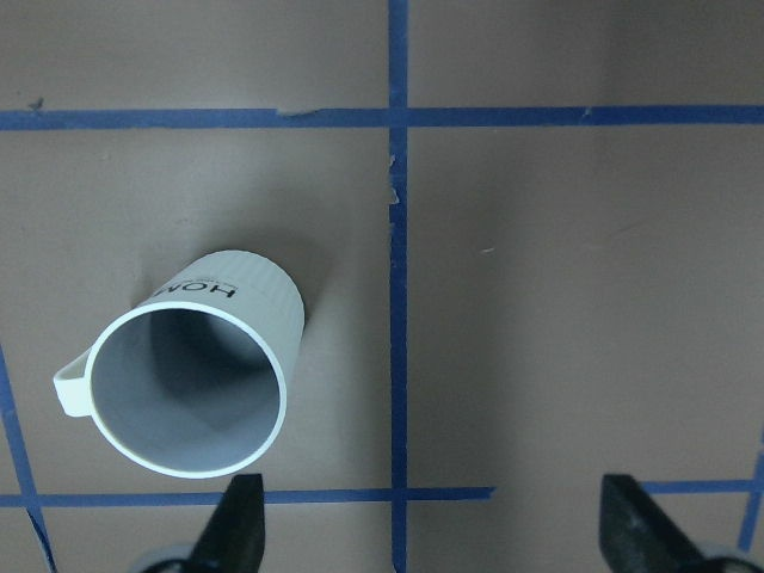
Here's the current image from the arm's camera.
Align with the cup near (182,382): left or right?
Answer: left
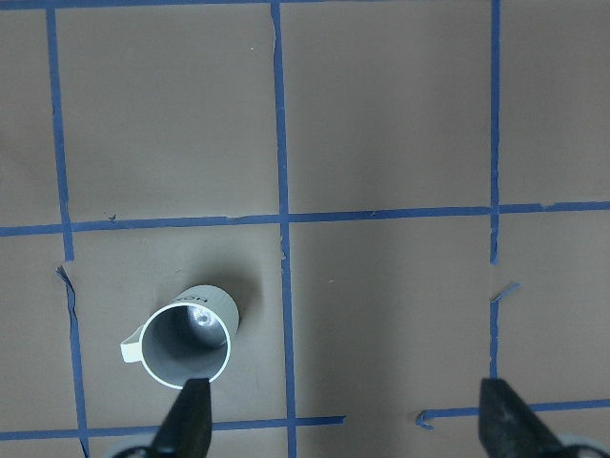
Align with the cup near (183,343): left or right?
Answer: left
